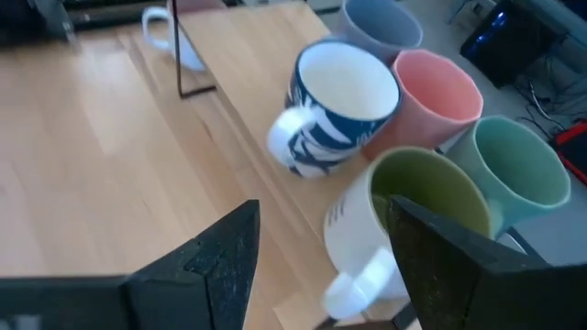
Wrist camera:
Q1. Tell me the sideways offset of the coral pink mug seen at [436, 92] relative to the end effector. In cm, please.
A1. Right 12.8cm

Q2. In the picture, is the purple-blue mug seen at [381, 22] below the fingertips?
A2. No

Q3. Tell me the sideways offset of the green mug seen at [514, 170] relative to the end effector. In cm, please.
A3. Right 18.5cm

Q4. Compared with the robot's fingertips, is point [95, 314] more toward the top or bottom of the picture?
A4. Bottom

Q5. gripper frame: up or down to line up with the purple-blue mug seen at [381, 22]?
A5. Up

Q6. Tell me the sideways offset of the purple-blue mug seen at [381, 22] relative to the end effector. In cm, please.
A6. Right 8.2cm

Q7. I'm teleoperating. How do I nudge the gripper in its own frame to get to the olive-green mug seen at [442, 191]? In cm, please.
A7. Right 10.7cm, down 4.6cm, forward 11.8cm

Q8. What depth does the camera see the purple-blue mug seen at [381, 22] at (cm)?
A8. 31.4cm

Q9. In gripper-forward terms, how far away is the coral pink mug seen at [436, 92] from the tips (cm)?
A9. 20.0cm

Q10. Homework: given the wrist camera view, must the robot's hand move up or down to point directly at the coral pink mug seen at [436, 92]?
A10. Up

